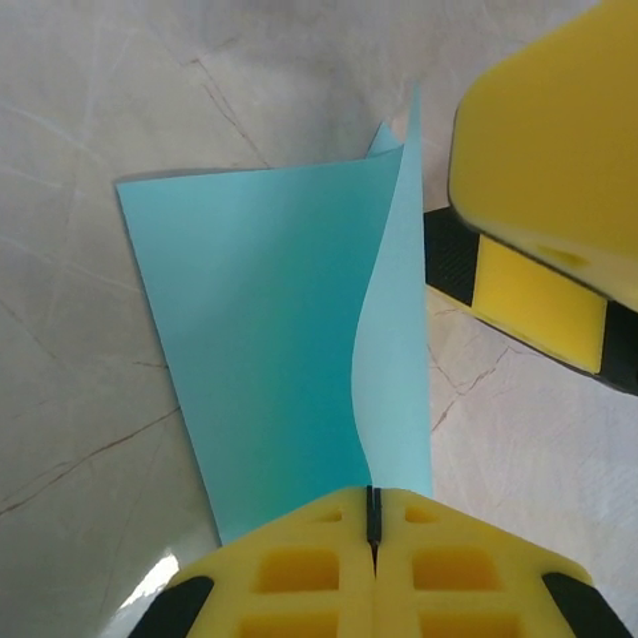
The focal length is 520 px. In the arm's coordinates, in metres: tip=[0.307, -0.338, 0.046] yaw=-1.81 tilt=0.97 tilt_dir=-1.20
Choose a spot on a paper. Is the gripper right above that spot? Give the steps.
Paper: at (282, 275)
Where the gripper would land: (277, 491)
Error right in the image ≈ 0.000 m
Error up in the image ≈ 0.045 m
Image right, in the arm's axes = (cos(yaw), sin(yaw)) = (cos(-1.81), sin(-1.81)) = (-0.237, -0.972)
Image up, in the arm's axes = (-sin(yaw), cos(yaw)) = (0.972, -0.237)
Move = error right * image right + error up * image up = 0.000 * (-0.237, -0.972) + 0.045 * (0.972, -0.237) = (0.044, -0.011) m
Target = tip + move = (0.307, -0.338) + (0.044, -0.011) = (0.351, -0.349) m
Length of the move = sqrt(0.044^2 + (-0.011)^2) = 0.045 m
Lined up (within 0.02 m)? 0.045 >= 0.02, so no
